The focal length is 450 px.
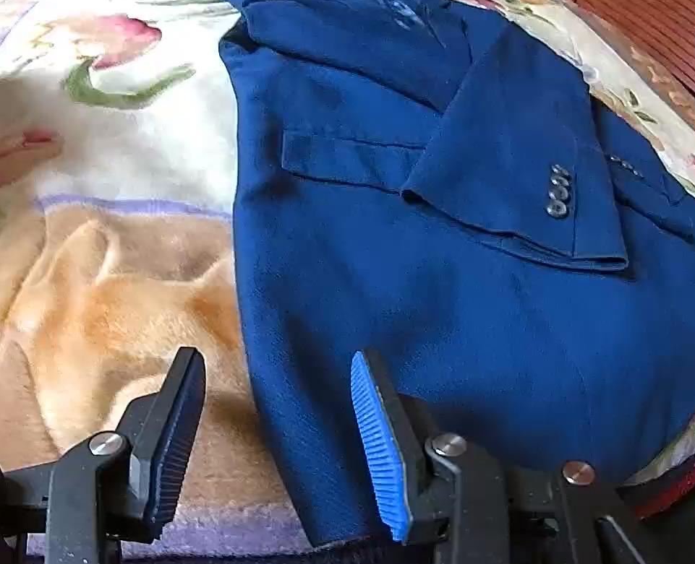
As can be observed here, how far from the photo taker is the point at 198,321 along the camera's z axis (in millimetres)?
144

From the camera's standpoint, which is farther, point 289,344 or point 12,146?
point 12,146

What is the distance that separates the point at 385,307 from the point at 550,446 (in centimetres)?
8.7

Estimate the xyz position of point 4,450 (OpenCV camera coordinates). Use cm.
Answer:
(-9.7, 5.3, 9.5)

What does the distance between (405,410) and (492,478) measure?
0.088 ft

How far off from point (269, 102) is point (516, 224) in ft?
0.54

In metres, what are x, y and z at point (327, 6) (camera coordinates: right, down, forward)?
(-0.012, -0.287, 0.403)

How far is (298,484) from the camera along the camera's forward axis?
115mm

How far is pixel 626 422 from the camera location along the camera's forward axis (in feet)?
0.53

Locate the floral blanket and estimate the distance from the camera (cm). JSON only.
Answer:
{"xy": [71, 214], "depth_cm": 17.0}

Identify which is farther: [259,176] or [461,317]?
[259,176]

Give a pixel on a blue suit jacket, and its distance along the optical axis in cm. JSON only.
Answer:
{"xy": [433, 228], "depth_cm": 22.3}

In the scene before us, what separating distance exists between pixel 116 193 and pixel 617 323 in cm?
25.6

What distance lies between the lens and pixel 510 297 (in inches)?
7.79

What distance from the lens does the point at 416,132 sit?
0.28m

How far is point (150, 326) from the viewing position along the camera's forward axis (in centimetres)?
13.4

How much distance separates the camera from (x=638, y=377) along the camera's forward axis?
175 mm

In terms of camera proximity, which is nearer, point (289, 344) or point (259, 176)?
point (289, 344)

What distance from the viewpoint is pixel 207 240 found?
7.35 inches
